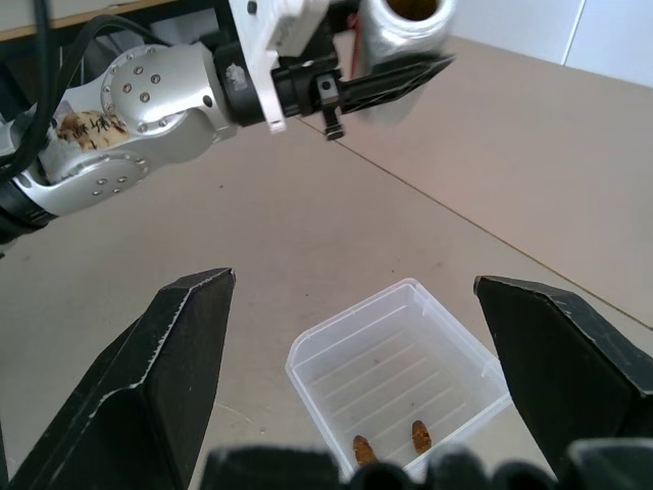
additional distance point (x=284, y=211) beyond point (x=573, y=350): 34.4 cm.
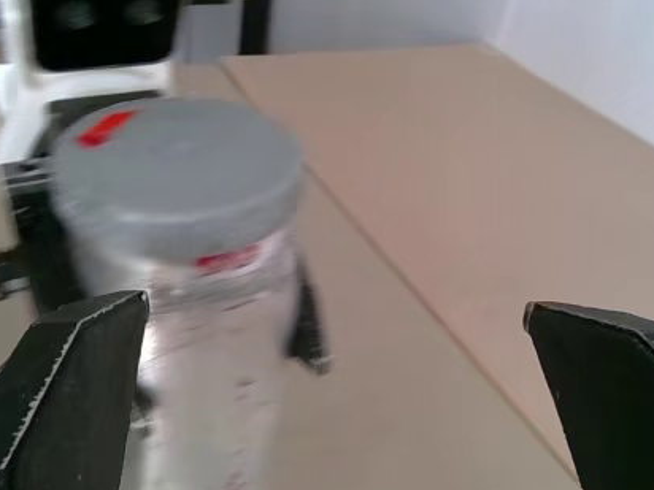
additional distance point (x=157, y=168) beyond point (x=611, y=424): 4.6 cm.
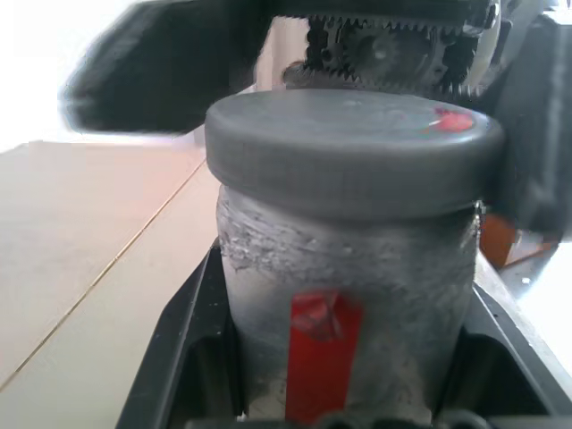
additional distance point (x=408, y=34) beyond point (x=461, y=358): 2.3 cm.
